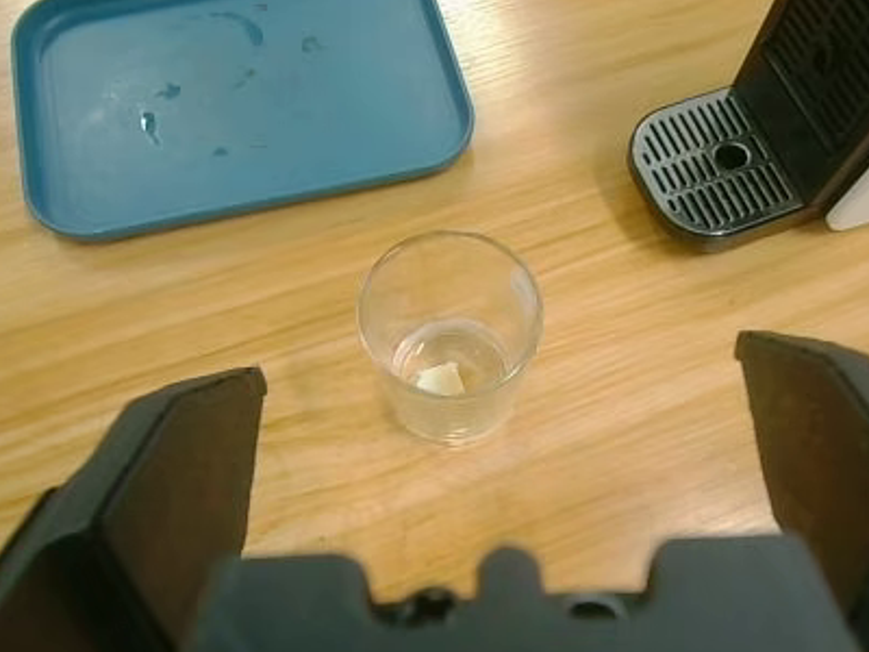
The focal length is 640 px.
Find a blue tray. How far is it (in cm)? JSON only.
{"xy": [207, 92], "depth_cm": 36.5}
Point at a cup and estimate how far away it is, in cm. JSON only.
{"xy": [448, 311], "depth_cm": 33.7}
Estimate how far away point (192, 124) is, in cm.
35.8
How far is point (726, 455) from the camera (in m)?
0.324
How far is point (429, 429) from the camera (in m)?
0.300
